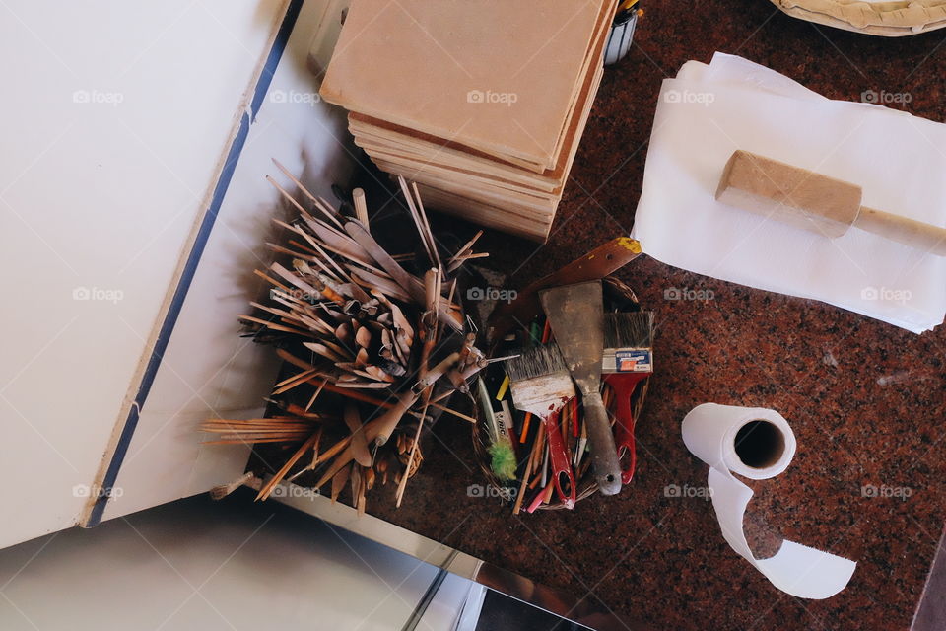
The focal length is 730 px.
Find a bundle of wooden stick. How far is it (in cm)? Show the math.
Location: (358, 347)
Endpoints: (334, 498), (402, 178)
Span in pixels = sqrt((402 - 334)^2 + (498 - 178)^2) = 327 px
Actual span ≈ 28.3 cm
Distance from the camera = focal length * actual span / span in pixels = 730 * 28.3 / 327 = 63.2 cm
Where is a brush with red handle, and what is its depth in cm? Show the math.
Location: (627, 375)
Endpoints: (623, 483), (629, 314)
Span in pixels = sqrt((629 - 623)^2 + (483 - 314)^2) = 169 px
Actual span ≈ 15.9 cm
Distance from the camera = focal length * actual span / span in pixels = 730 * 15.9 / 169 = 68.7 cm
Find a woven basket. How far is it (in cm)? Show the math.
Location: (585, 481)
Endpoints: (506, 499), (637, 298)
Span in pixels = sqrt((637 - 506)^2 + (499 - 298)^2) = 240 px
Actual span ≈ 22.9 cm
Distance from the camera = focal length * actual span / span in pixels = 730 * 22.9 / 240 = 69.7 cm
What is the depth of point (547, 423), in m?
0.678
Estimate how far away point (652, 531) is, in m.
0.720
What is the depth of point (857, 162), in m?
0.704
